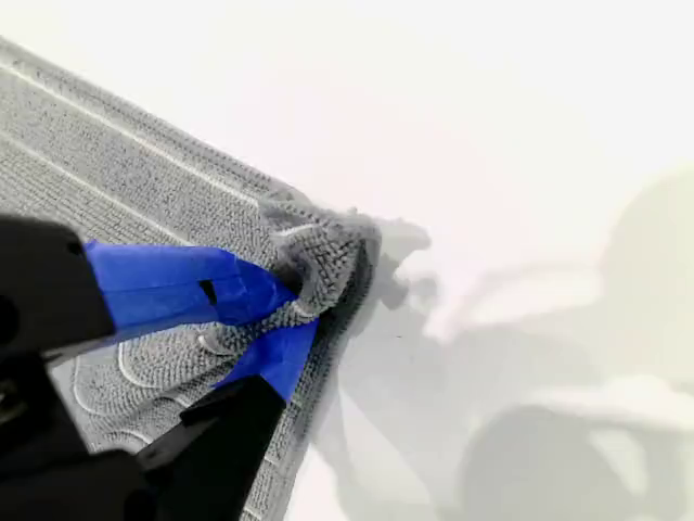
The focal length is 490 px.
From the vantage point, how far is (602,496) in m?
0.125

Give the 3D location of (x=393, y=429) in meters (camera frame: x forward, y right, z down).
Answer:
(0.140, 0.012, 0.048)

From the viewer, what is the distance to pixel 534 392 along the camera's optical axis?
0.129m

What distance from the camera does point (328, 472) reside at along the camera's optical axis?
0.481 feet

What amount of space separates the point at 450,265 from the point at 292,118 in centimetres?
6.2

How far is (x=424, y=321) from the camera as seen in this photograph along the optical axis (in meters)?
0.136

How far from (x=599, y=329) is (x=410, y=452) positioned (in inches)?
2.39

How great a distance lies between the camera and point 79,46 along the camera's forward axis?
0.164 meters

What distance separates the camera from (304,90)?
0.141 m

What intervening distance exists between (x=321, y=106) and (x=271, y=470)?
110mm

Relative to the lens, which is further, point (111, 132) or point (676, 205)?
point (111, 132)

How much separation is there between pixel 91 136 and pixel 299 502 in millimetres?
138

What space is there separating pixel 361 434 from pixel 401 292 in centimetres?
4.4

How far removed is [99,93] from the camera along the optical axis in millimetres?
163

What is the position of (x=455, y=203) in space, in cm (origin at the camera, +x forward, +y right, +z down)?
(12.9, 2.8, -1.5)

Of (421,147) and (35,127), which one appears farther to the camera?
(35,127)

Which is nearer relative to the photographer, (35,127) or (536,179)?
(536,179)

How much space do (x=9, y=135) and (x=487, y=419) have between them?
18.9cm

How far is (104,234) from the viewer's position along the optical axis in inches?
6.65

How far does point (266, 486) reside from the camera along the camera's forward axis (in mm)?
152

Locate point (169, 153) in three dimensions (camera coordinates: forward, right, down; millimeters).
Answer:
(158, -58, -34)
